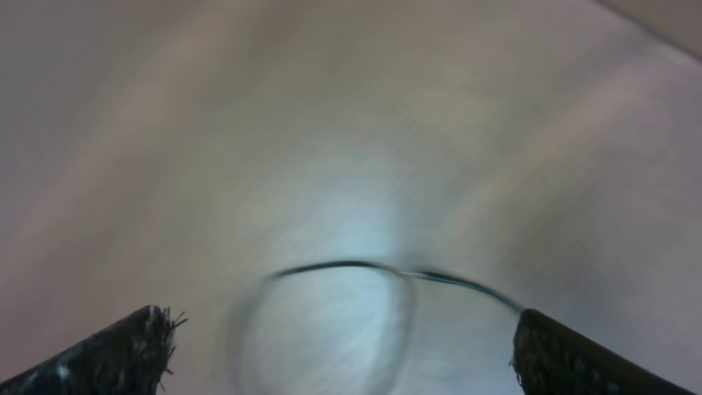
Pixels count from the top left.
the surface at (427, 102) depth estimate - 32.6cm
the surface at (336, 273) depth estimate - 32.5cm
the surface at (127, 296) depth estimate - 37.4cm
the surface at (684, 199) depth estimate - 27.1cm
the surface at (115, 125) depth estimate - 40.6cm
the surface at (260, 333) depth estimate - 33.5cm
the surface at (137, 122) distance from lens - 40.0cm
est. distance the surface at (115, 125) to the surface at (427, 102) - 34.9cm
